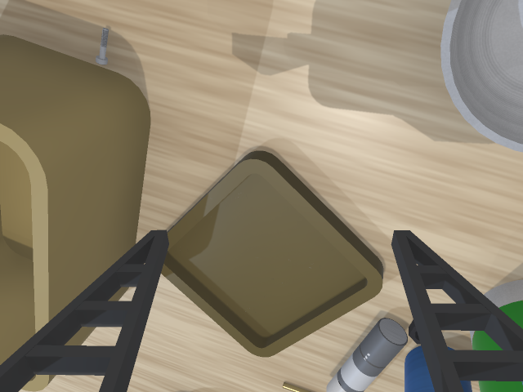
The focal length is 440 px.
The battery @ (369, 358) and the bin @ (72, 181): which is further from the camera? battery
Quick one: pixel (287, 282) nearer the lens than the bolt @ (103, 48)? no
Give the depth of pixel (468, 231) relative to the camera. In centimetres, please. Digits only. 21.4
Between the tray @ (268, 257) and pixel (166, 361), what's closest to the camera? tray @ (268, 257)
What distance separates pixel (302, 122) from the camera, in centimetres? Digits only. 21.2
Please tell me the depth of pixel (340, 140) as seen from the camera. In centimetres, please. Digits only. 21.1
